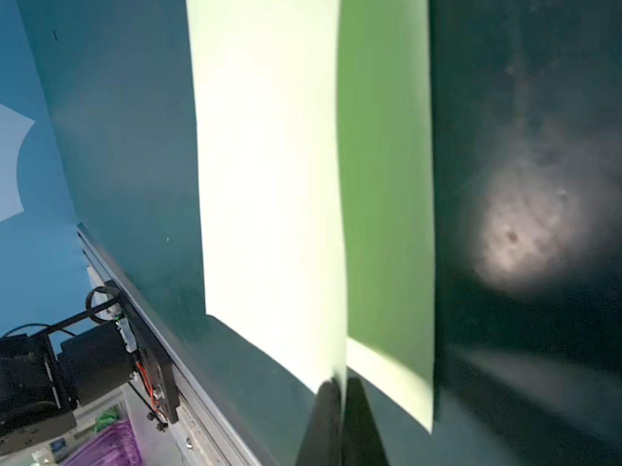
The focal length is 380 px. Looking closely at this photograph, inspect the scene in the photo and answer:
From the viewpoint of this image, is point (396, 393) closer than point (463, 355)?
No

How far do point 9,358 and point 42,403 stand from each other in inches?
1.96

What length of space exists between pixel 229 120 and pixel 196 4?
0.039 metres

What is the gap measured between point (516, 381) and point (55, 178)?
2.251 feet

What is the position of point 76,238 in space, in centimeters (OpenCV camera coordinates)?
(-38.1, 0.4, 65.0)

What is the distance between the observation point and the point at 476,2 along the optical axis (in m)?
0.062

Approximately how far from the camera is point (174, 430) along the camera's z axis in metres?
0.415

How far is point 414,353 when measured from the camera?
0.338 ft

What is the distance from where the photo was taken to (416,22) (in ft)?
0.229

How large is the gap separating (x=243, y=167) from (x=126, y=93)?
0.146 meters

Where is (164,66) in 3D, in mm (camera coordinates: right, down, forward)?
(-67, -73, 173)

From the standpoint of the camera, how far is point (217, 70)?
12.8cm

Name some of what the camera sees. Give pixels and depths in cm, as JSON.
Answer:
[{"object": "paper", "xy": [264, 105], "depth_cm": 11.0}]

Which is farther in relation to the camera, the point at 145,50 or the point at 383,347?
the point at 145,50

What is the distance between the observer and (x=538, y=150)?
0.063 m

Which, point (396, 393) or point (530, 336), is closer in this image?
point (530, 336)

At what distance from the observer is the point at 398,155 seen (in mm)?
84

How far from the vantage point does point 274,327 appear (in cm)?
16.3
